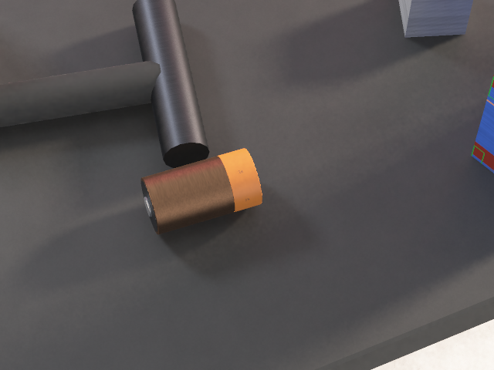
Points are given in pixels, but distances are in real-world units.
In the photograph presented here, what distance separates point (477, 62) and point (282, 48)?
119mm

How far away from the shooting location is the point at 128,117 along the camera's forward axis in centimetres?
82.3

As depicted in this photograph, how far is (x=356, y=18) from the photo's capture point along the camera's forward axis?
863 millimetres

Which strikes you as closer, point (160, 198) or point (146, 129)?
point (160, 198)

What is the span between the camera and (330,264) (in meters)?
0.773

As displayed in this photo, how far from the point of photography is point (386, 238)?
2.566 ft

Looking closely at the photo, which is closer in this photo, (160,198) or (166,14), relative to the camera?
(160,198)

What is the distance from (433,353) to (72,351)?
785mm

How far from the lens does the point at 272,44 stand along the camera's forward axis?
852 mm

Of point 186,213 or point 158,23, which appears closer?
point 186,213

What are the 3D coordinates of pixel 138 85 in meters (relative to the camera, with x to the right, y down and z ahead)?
(-0.063, -0.058, 0.807)

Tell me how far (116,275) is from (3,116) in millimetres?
117

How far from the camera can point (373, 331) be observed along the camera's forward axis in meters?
0.752

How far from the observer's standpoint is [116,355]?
29.25 inches

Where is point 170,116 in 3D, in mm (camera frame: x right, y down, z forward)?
(-43, -39, 793)

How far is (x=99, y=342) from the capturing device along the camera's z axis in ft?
2.450

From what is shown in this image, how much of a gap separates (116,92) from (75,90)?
0.024m
